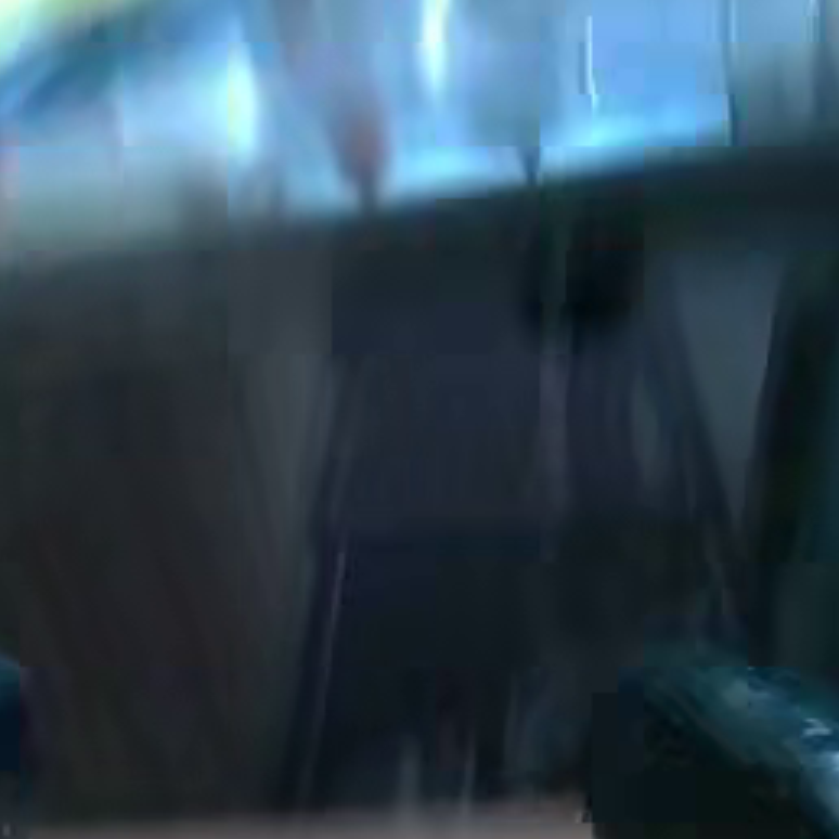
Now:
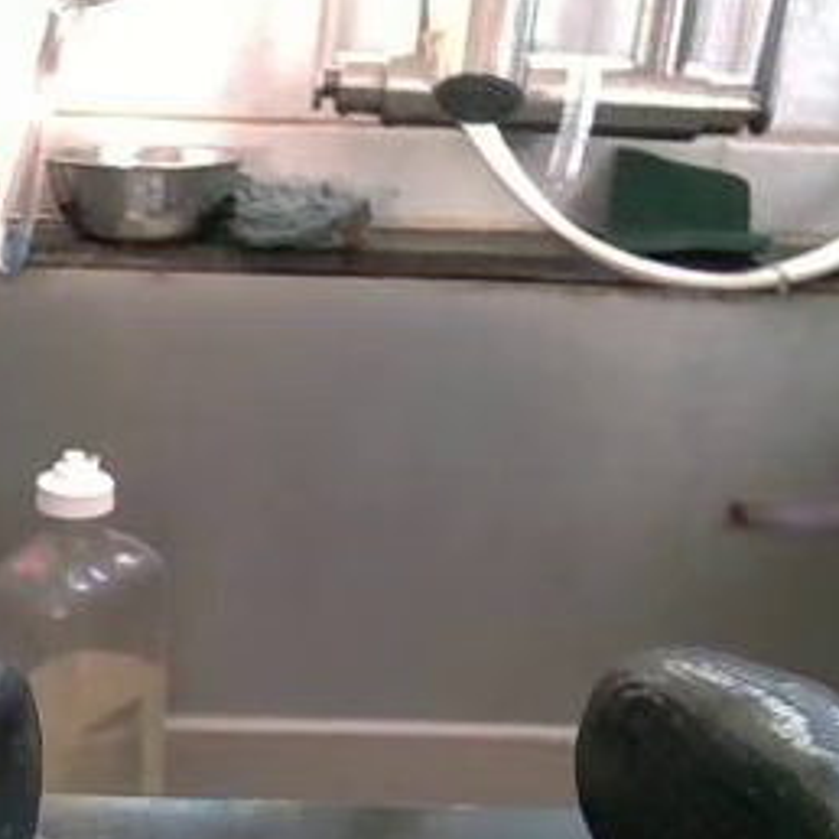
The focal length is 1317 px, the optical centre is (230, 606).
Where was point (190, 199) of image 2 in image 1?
out of view
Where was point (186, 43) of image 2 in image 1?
out of view
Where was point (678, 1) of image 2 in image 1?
out of view
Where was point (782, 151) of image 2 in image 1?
out of view
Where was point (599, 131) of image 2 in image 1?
out of view
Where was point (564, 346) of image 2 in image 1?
out of view
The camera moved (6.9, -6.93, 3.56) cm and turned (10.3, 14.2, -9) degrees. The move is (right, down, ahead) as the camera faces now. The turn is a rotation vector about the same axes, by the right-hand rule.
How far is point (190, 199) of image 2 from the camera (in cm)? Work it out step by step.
In image 1: out of view, so can't triangulate
Depth by eye ≈ 54.3 cm
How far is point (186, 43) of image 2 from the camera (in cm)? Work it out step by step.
In image 1: out of view, so can't triangulate
Depth by eye ≈ 55.8 cm
